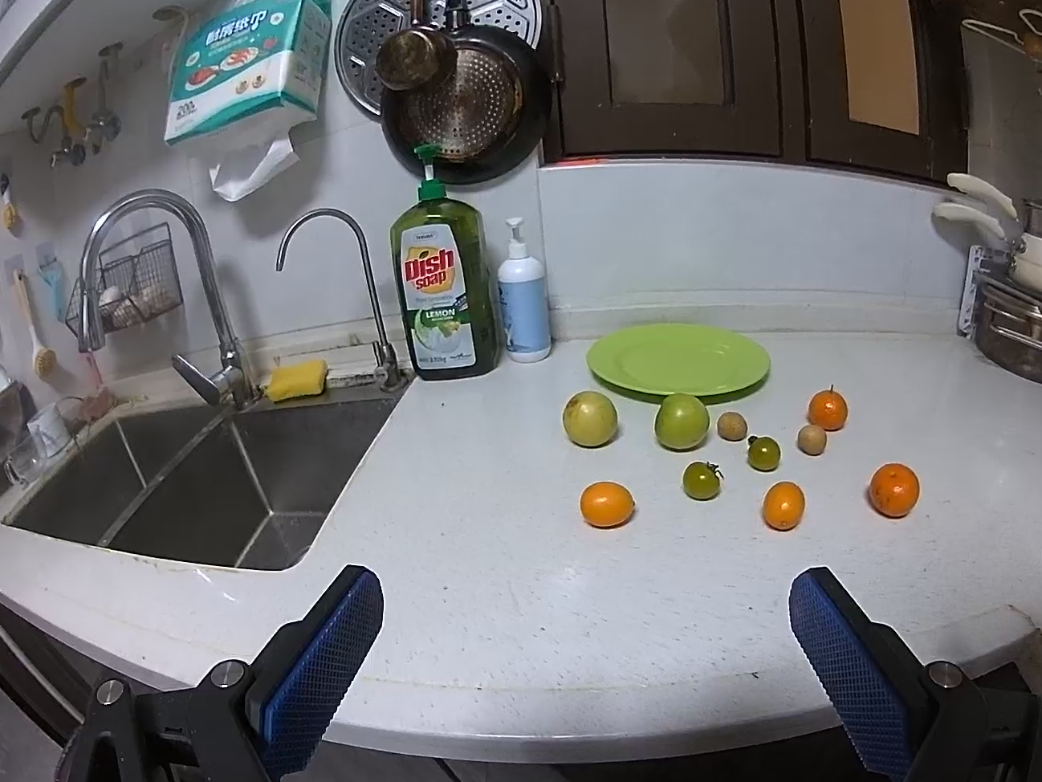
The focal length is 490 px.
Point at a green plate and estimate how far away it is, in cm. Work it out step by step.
Pixel: (661, 357)
Endpoints: (587, 358), (769, 361)
Size in the image = sqrt((769 - 587)^2 + (361 - 358)^2) = 182 px
True size: about 22.3 cm
Distance from the camera = focal length * true size / size in the image = 490 * 22.3 / 182 = 60.0 cm
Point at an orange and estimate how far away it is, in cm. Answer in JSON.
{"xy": [893, 491], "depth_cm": 32.5}
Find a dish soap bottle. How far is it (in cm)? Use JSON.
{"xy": [437, 245], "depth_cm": 52.8}
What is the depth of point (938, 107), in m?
0.562
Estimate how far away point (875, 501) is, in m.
0.339
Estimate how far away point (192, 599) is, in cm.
29.1
